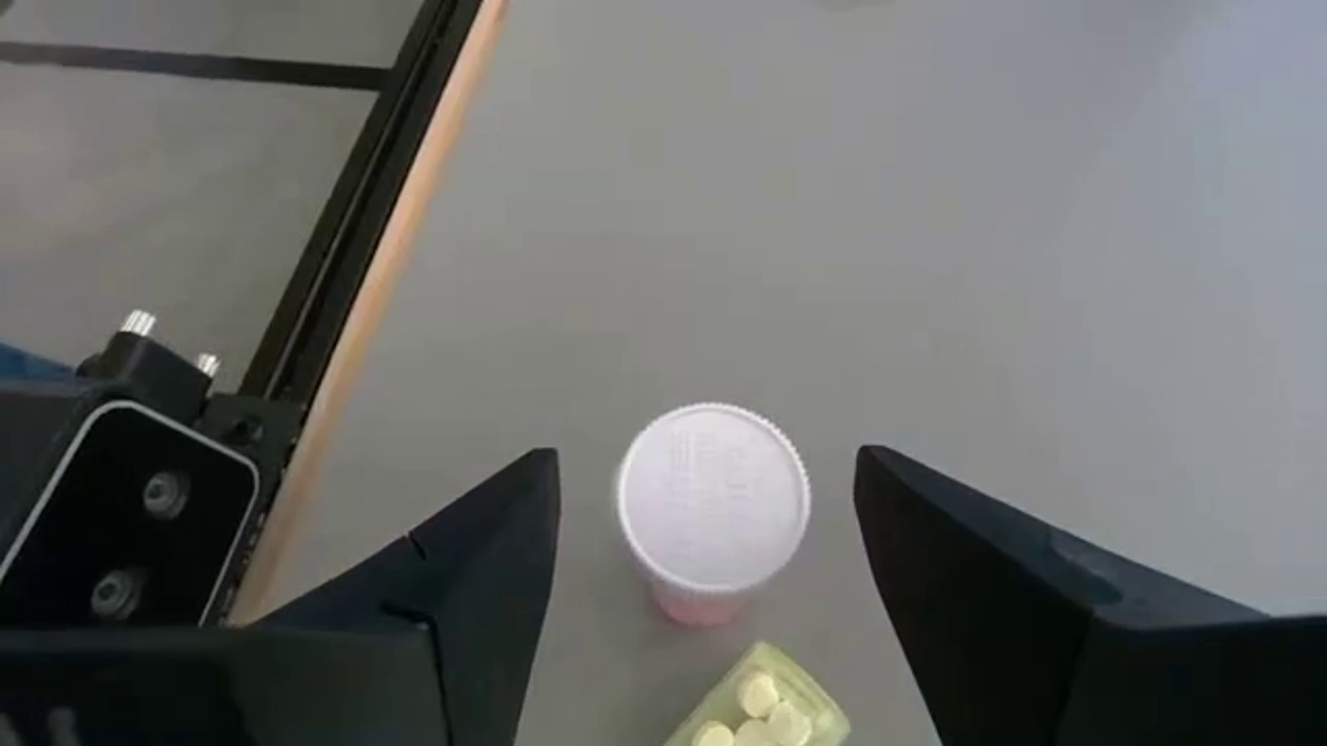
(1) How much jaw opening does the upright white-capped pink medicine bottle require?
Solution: 27 millimetres
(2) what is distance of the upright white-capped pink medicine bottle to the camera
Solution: 90 millimetres
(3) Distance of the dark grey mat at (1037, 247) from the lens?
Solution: 179 millimetres
